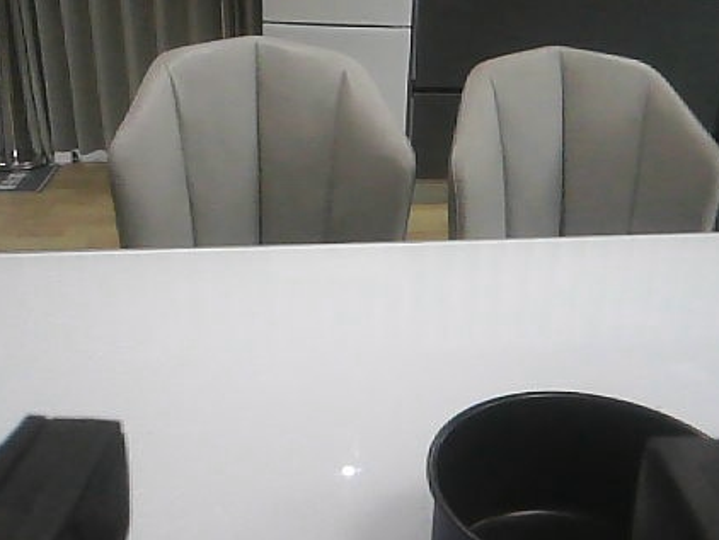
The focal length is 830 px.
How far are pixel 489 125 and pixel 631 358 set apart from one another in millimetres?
695

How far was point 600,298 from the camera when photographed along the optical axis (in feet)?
2.763

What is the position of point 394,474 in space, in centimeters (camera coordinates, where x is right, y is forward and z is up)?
(2.4, 55.9, -13.8)

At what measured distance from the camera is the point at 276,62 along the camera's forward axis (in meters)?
1.365

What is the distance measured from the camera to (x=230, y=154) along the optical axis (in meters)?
1.337

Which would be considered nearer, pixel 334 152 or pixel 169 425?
pixel 169 425

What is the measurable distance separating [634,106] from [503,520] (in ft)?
3.463

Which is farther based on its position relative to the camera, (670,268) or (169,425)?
(670,268)

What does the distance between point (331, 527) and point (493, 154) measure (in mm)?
933

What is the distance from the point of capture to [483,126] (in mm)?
1338

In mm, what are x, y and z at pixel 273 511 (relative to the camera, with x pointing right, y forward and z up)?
(-54, 522, -151)

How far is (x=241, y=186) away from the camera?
1.351 metres

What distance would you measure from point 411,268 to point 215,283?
208 millimetres

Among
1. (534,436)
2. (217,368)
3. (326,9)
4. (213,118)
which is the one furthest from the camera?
(326,9)

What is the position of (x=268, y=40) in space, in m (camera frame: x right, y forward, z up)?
(-0.149, 1.394, 0.378)

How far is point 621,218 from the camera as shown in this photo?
1422 millimetres

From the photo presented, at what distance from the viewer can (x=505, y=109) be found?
1.370 meters

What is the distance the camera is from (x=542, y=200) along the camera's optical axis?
1.418m

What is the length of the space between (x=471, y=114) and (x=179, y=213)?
0.485 m

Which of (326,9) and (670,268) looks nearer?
(670,268)

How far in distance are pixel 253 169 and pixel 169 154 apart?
0.467 ft

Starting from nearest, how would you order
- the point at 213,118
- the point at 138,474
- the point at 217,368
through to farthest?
the point at 138,474 < the point at 217,368 < the point at 213,118

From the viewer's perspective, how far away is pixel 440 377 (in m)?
0.686
